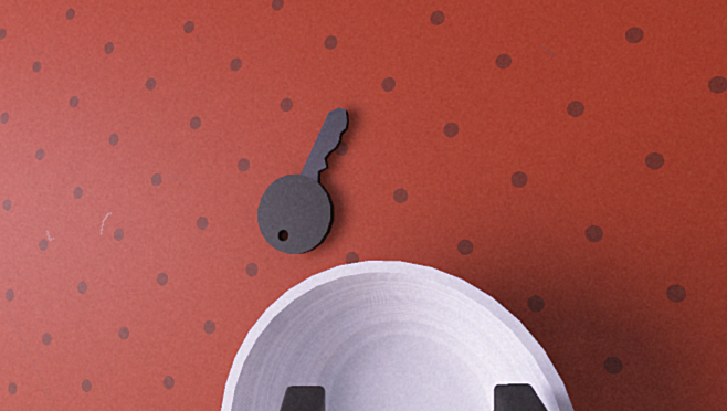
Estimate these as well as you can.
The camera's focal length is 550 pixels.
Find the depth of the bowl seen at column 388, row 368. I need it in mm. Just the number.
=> 169
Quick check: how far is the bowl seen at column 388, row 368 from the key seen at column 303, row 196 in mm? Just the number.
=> 61
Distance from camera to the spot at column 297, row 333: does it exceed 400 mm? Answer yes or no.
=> no
